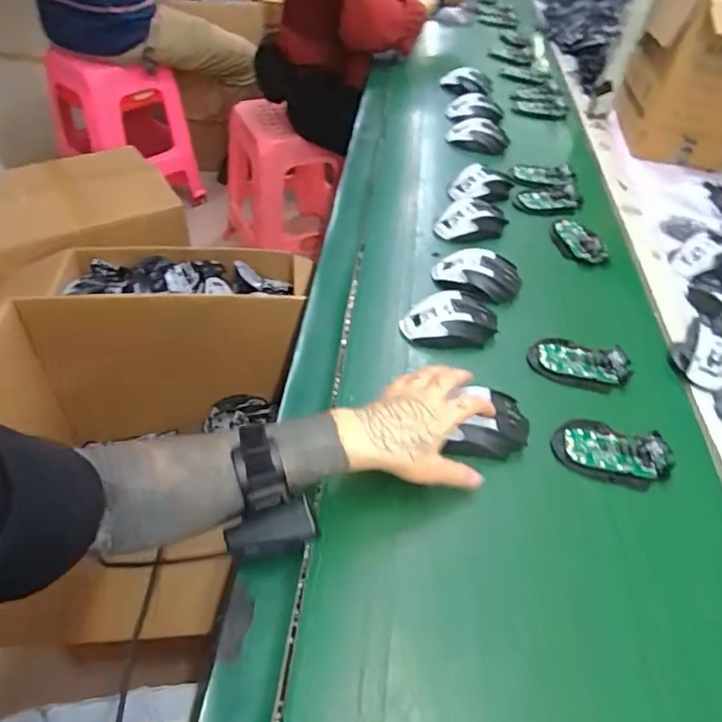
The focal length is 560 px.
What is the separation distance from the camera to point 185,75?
77.24 inches

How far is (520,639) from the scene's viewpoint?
0.66 metres

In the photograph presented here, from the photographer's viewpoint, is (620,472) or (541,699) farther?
(541,699)

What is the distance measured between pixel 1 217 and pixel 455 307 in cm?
120.1

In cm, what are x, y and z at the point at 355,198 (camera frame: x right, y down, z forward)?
(-0.8, -25.3, 89.7)

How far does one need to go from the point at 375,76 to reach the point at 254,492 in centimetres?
109.6

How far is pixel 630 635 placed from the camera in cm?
62.2

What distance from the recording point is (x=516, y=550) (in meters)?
0.70

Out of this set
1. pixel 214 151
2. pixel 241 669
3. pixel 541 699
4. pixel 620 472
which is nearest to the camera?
pixel 241 669

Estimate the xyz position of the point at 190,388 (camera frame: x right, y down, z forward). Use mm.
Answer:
(-300, 49, 988)

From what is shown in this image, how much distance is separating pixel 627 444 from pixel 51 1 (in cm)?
194.3

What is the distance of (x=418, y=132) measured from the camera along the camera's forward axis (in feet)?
3.67

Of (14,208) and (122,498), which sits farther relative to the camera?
(14,208)

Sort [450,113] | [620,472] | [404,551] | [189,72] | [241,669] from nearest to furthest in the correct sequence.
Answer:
[241,669] → [620,472] → [404,551] → [450,113] → [189,72]

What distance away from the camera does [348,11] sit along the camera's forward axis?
1.33 meters

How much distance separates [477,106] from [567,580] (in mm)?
893

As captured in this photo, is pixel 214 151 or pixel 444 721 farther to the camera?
pixel 214 151

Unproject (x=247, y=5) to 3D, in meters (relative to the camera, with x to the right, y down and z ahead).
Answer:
(-0.401, -1.250, 2.061)

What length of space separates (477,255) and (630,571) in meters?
0.43

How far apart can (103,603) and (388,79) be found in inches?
45.86

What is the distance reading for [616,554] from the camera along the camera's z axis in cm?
65.4

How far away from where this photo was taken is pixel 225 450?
438 millimetres

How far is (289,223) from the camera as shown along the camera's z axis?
224.7 centimetres
